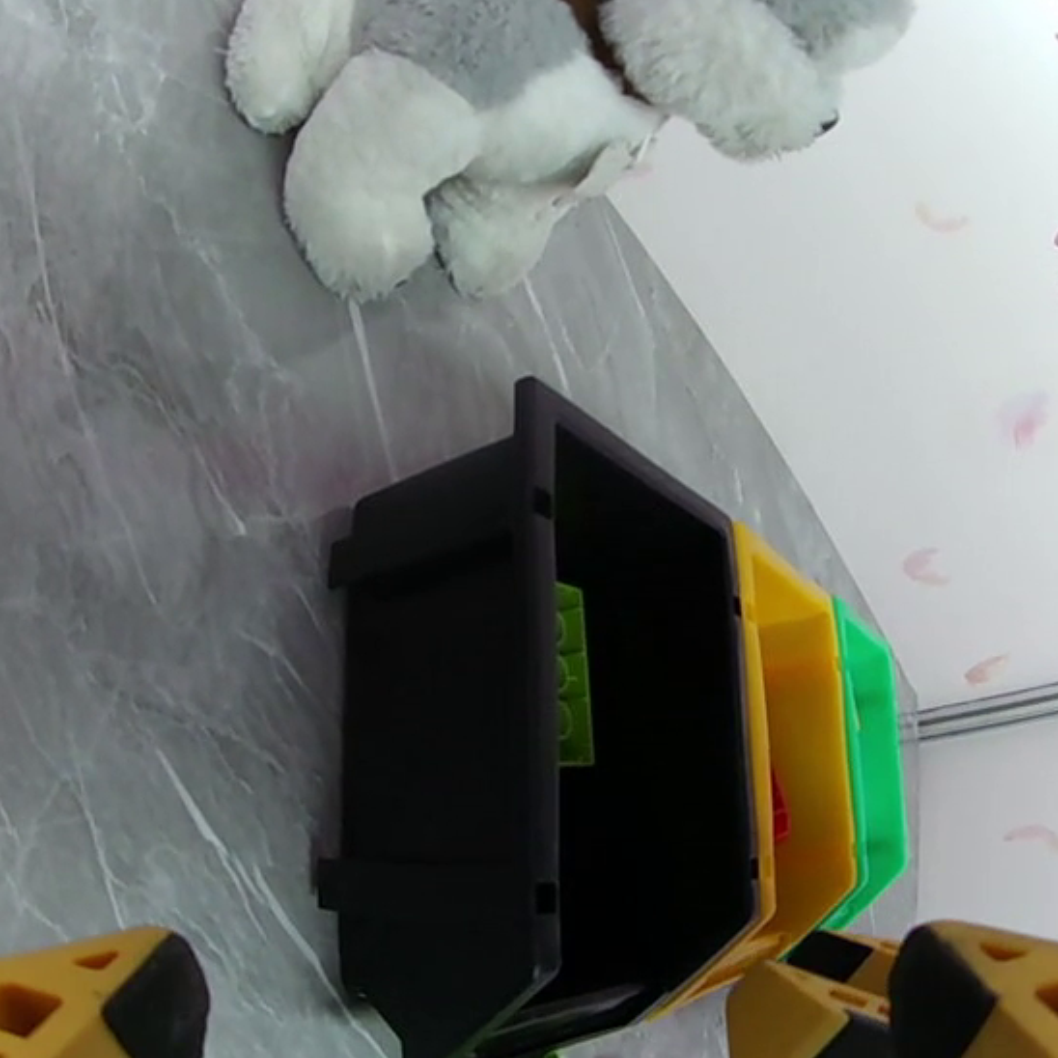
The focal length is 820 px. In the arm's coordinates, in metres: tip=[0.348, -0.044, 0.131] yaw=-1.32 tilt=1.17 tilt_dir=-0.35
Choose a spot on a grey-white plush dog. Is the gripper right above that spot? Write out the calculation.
Grey-white plush dog: pixel (470, 105)
Spot straight below the gripper: (130, 904)
Offset right in the picture: about 0.015 m
Offset up in the picture: about 0.218 m
Picture right, in the arm's axes = (cos(yaw), sin(yaw)) = (cos(-1.32), sin(-1.32)) = (0.248, -0.969)
Picture up, in the arm's axes = (-sin(yaw), cos(yaw)) = (0.969, 0.248)
Move = offset right * picture right + offset up * picture up = 0.015 * (0.248, -0.969) + 0.218 * (0.969, 0.248) = (0.215, 0.040) m
New position = tip + move = (0.348, -0.044) + (0.215, 0.040) = (0.563, -0.004) m
Distance to move = sqrt(0.215^2 + 0.040^2) = 0.219 m
Lined up (within 0.02 m)? 0.219 >= 0.02, so no
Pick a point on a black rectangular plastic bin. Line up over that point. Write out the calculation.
Black rectangular plastic bin: pixel (524, 900)
Spot straight below the gripper: (130, 904)
Offset right in the picture: about 0.053 m
Offset up in the picture: about 0.009 m
Picture right, in the arm's axes = (cos(yaw), sin(yaw)) = (cos(-1.32), sin(-1.32)) = (0.248, -0.969)
Picture up, in the arm's axes = (-sin(yaw), cos(yaw)) = (0.969, 0.248)
Move = offset right * picture right + offset up * picture up = 0.053 * (0.248, -0.969) + 0.009 * (0.969, 0.248) = (0.022, -0.049) m
New position = tip + move = (0.348, -0.044) + (0.022, -0.049) = (0.370, -0.093) m
Distance to move = sqrt(0.022^2 + (-0.049)^2) = 0.054 m
Already lined up (within 0.02 m)? 0.054 >= 0.02, so no
